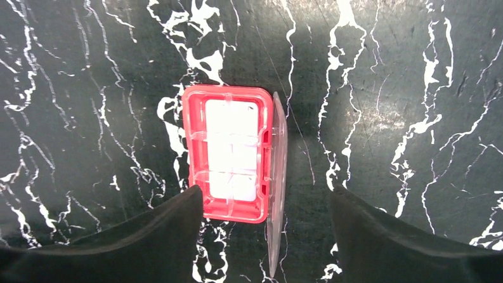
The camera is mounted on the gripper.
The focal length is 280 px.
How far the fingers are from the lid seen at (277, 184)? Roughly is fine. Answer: 8 centimetres, roughly.
